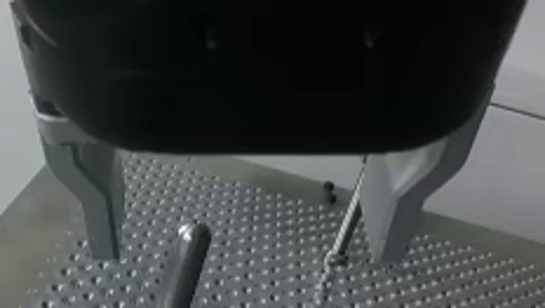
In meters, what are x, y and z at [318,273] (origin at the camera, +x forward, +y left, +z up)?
(0.551, -0.035, -0.092)

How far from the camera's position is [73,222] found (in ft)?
1.669

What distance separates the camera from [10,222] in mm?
482

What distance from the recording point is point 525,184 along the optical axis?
1.213 metres

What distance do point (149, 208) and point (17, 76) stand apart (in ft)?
2.303

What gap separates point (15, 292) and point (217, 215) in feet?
0.697

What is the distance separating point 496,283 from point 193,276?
46.9cm

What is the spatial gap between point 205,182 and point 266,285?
165mm

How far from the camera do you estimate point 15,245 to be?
457 mm

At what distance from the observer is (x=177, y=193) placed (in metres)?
0.606

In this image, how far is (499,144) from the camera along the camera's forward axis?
3.911ft

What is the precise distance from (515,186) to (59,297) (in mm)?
949

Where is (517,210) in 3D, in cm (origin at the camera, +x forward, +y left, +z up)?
(122.9, -40.2, -9.5)

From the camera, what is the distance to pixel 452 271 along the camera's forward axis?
2.056 feet

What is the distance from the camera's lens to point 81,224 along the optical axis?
50.9 cm

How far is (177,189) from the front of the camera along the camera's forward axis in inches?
24.26

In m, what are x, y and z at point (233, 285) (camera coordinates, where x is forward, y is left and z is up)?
(0.496, 0.027, -0.092)
